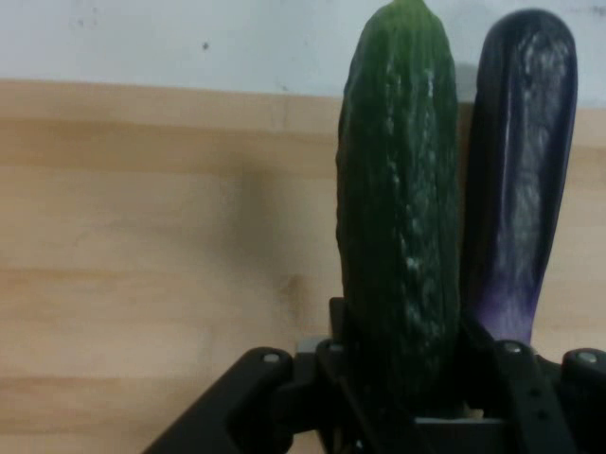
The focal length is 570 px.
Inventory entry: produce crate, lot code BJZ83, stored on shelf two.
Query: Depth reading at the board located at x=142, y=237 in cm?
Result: 27 cm
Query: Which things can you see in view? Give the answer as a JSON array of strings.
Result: ["cucumber", "eggplant", "wooden surface", "white surface", "black gripper"]
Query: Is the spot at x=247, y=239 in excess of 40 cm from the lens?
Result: No
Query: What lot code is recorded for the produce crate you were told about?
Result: The lot code for the produce crate is BJZ83.
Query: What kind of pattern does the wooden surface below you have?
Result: It has a light wood grain with darker and lighter bands running across it.
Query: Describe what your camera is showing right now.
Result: A dark green cucumber and a long purple eggplant are seen close up by a black gripper, above a light wooden surface with a white area beyond it.
